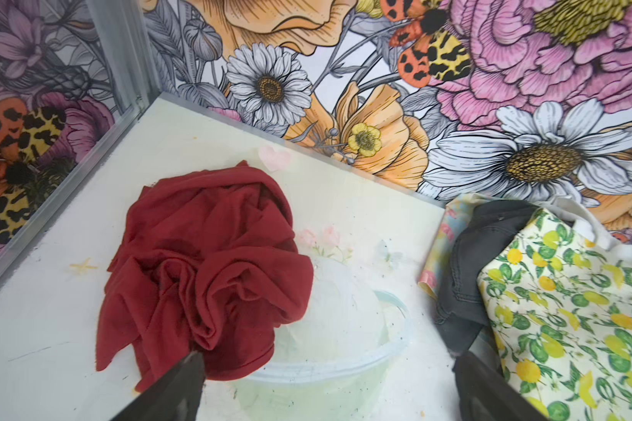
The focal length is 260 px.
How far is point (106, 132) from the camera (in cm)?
38.3
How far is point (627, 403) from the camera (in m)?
0.262
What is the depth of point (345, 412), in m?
0.282
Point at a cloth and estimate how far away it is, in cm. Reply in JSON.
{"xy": [202, 270], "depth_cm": 19.8}
